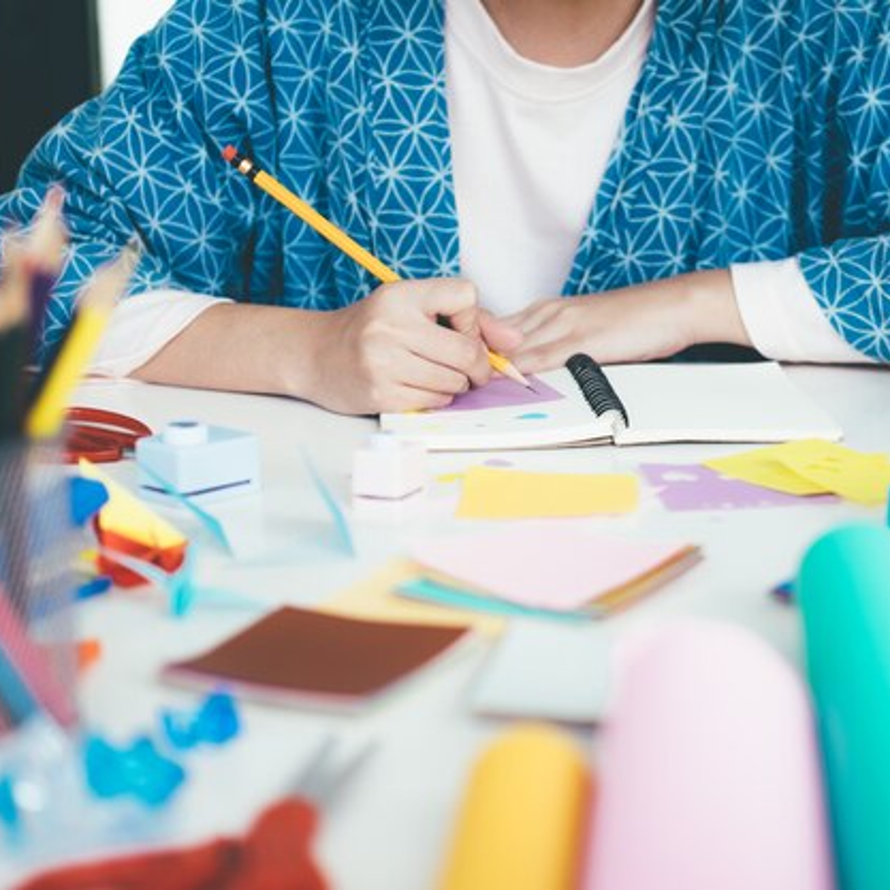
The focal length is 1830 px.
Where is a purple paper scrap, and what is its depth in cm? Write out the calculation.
Location: (709, 489)
Opposite edges: (641, 472), (814, 500)
Apparent size = √((814 - 641)² + (500 - 472)²) = 175 px
True size ≈ 6.5 cm
Depth = focal length × true size / apparent size = 1830 × 6.5 / 175 = 68.0 cm
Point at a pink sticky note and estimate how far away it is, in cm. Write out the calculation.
Location: (543, 564)
Opposite edges: (415, 560), (684, 549)
Apparent size = √((684 - 415)² + (560 - 549)²) = 269 px
True size ≈ 8.6 cm
Depth = focal length × true size / apparent size = 1830 × 8.6 / 269 = 58.5 cm
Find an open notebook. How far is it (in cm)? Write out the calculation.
Location: (622, 410)
Opposite edges: (383, 419), (814, 402)
Apparent size = √((814 - 383)² + (419 - 402)²) = 431 px
True size ≈ 18.7 cm
Depth = focal length × true size / apparent size = 1830 × 18.7 / 431 = 79.4 cm
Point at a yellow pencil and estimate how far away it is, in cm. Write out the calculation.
Location: (340, 240)
Opposite edges: (225, 150), (532, 387)
Apparent size = √((532 - 225)² + (387 - 150)²) = 388 px
True size ≈ 18.8 cm
Depth = focal length × true size / apparent size = 1830 × 18.8 / 388 = 88.7 cm
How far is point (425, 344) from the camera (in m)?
0.805
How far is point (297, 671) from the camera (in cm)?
50.9
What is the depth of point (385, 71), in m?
1.040
